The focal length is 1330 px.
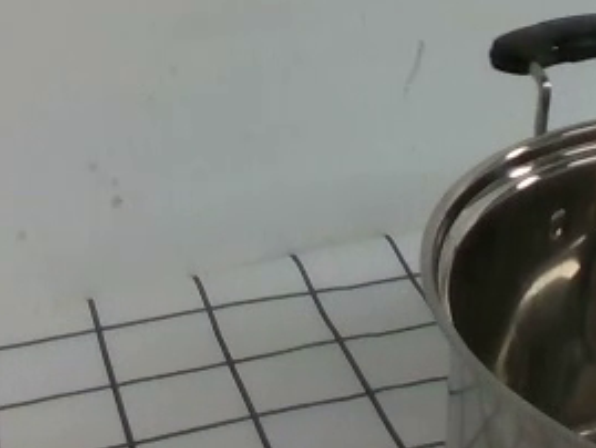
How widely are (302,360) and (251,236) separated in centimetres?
8.1

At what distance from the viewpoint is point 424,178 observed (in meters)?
0.631

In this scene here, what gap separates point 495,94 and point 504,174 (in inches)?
7.71

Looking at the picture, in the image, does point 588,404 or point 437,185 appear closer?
point 588,404

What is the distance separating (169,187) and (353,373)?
0.379 feet

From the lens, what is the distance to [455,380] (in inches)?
14.59

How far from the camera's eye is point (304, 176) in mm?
604

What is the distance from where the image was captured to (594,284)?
0.478 m

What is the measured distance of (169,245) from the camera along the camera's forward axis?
1.938ft

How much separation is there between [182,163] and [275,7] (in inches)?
3.05

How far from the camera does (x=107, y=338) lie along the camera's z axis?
0.559 metres

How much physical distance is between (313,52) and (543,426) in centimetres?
29.0

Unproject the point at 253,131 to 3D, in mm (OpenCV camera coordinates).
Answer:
(-19, -40, 583)

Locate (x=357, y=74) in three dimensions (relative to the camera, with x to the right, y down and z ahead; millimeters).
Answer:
(26, -67, 591)

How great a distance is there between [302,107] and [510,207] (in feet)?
0.554

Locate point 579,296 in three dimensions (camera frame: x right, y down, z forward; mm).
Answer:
(101, 26, 476)

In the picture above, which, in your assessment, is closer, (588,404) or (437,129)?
(588,404)

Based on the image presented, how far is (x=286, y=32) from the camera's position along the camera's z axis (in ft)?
1.862

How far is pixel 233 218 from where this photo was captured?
59.8cm

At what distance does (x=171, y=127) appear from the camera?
566mm
